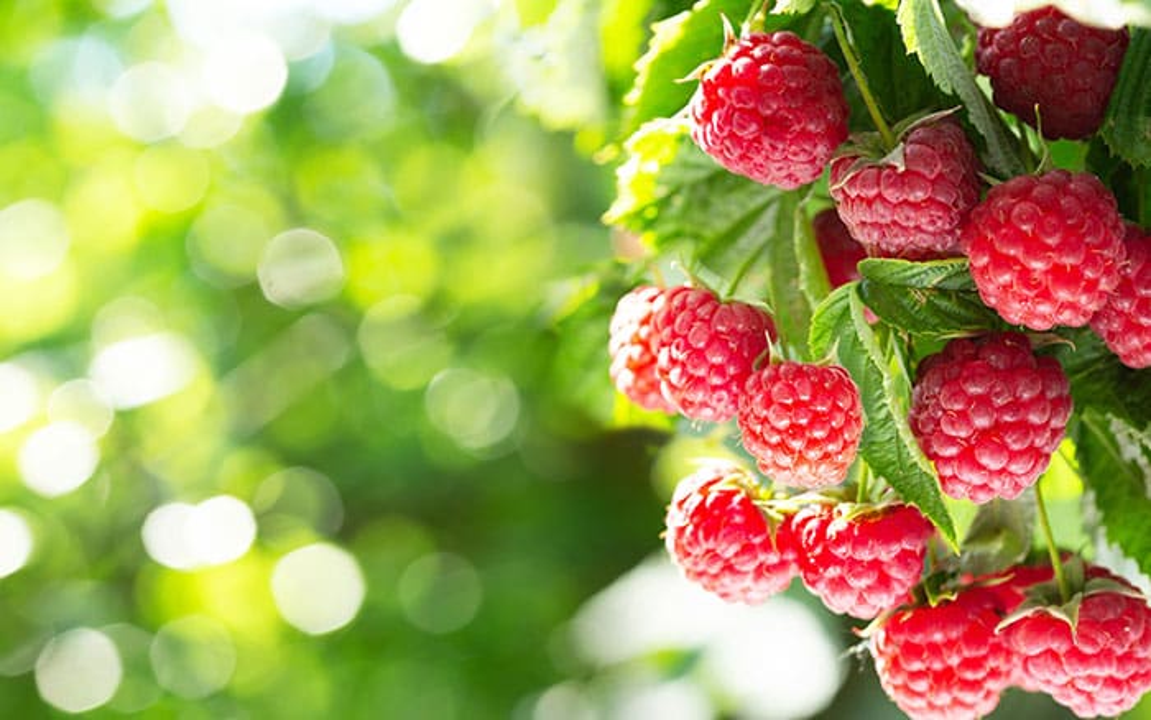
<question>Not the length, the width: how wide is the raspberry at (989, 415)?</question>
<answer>About 0.9 inches</answer>
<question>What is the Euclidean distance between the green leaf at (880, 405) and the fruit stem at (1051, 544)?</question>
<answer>About 1.3 inches</answer>
